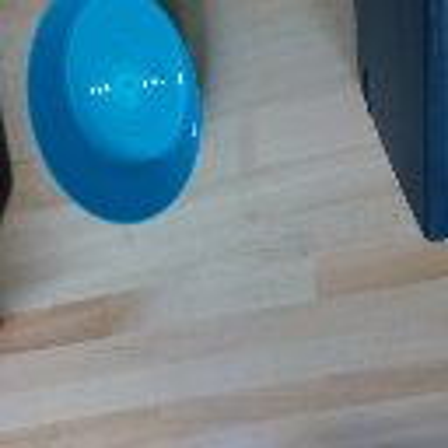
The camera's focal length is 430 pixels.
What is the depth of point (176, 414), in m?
0.45
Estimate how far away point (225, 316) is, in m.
0.41
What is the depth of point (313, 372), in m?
0.43
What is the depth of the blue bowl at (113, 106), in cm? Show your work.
Actual span ≈ 12.4 cm
Edges: (29, 112), (201, 112)
Span in pixels = 201 - 29 = 172 px
Distance = focal length × actual span / span in pixels = 430 × 12.4 / 172 = 31.0 cm
